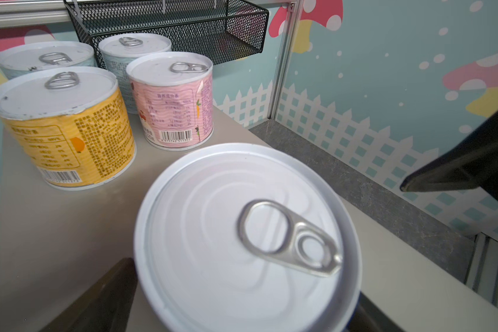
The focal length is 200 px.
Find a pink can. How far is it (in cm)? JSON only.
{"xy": [170, 77], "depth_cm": 16.3}
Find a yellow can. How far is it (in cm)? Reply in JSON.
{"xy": [60, 109], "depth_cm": 12.2}
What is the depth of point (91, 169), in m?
0.146
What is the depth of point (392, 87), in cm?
56.6
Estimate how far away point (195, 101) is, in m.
0.168
